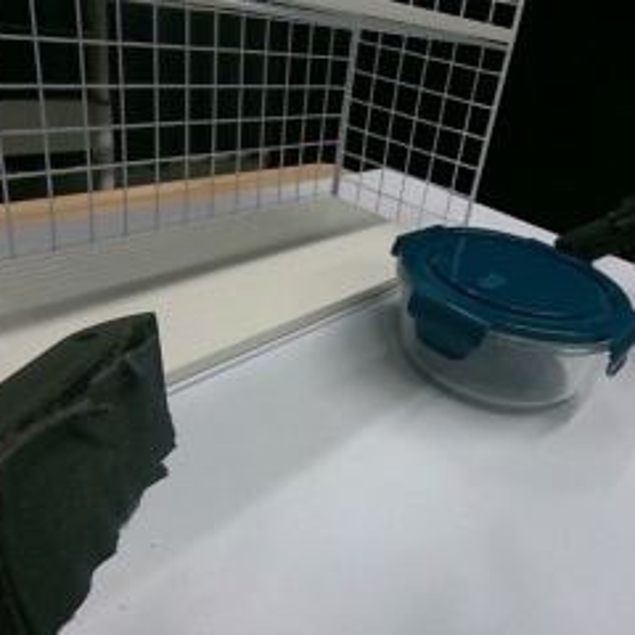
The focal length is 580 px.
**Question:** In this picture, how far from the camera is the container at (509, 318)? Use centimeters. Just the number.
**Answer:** 32.3

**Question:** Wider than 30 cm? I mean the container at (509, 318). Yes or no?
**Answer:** No.

